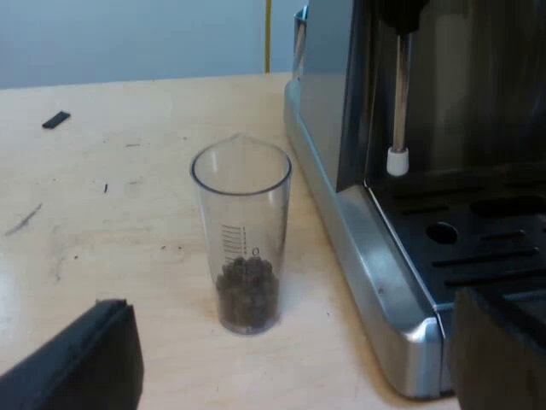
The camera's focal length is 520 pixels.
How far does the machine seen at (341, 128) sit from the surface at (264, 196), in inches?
I get 4.0 in.
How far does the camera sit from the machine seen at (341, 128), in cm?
32.6 cm.
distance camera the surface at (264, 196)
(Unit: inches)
The camera is 9.8 in from the surface at (264, 196).
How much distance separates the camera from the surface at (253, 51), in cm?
Its depth is about 104.6 cm.
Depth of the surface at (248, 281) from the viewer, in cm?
Roughly 29.1 cm from the viewpoint.
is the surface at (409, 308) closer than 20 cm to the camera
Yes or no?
no
